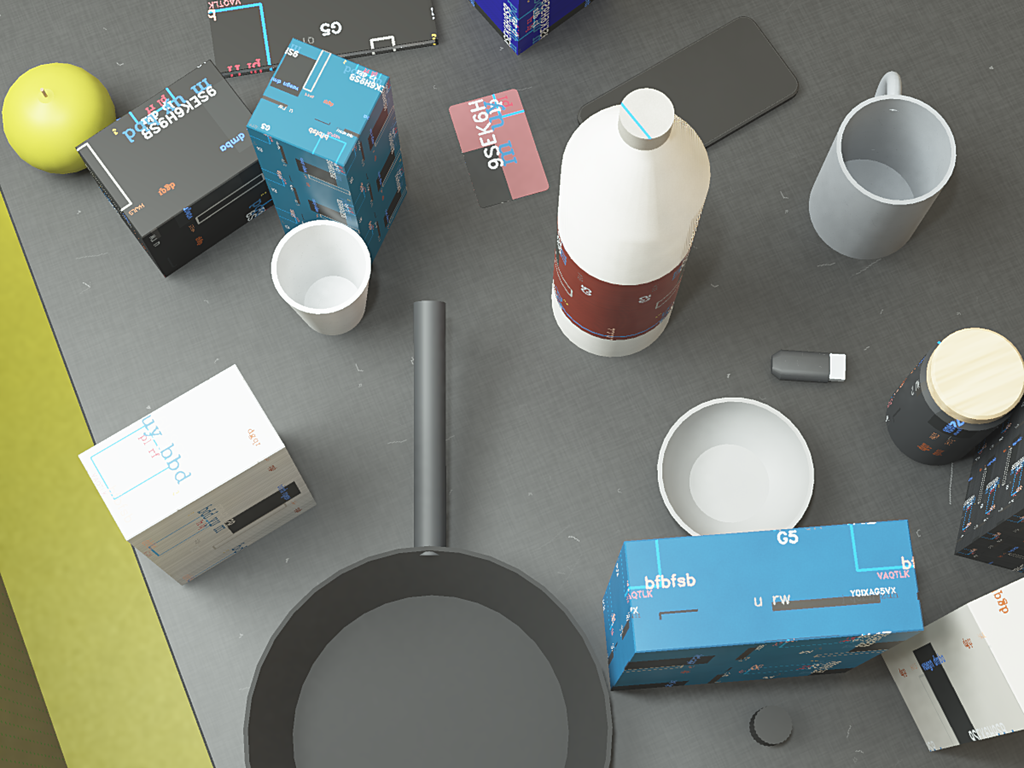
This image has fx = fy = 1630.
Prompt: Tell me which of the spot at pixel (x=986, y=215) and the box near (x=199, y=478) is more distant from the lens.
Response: spot at pixel (x=986, y=215)

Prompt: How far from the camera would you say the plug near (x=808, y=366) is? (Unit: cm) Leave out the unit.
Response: 116.1

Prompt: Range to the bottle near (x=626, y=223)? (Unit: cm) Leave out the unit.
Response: 94.4

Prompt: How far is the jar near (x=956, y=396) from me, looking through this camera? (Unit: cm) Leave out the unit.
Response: 103.9

